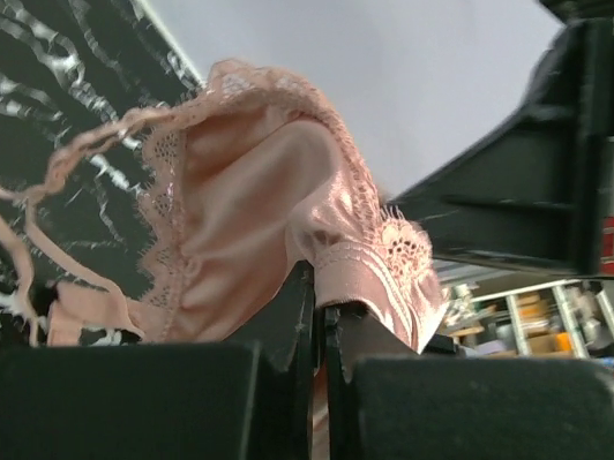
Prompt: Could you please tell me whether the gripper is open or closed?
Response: The gripper is closed, pinching some fabric.

Prompt: Which is nearer to us in this shot, the bra @ x=247, y=213 or pixel x=118, y=330?
Response: The bra @ x=247, y=213

Prompt: Answer this for the image: pixel x=534, y=149 closer to the camera than pixel x=65, y=10? Yes or no?
Response: Yes

Prompt: Find the distance between pixel x=102, y=217 and the camera.
Response: About 27.6 cm

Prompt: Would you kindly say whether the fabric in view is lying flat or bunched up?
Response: Bunched up and draped

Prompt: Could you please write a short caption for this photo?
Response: Gripper holding a lace-trimmed garment

